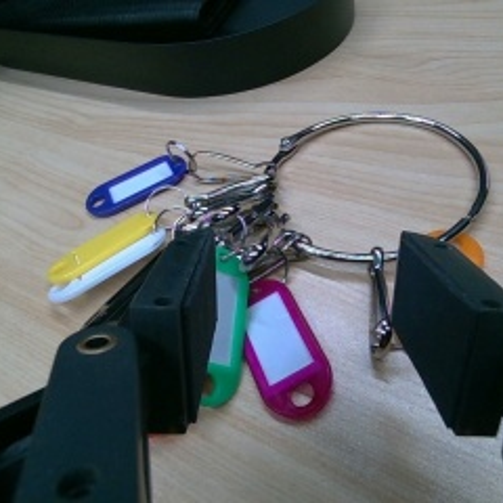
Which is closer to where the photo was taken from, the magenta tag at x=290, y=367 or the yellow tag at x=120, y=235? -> the magenta tag
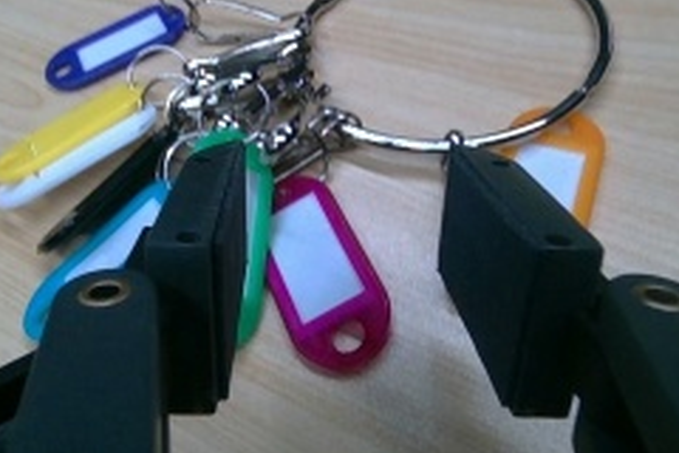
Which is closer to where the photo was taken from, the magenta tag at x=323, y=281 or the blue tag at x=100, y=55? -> the magenta tag
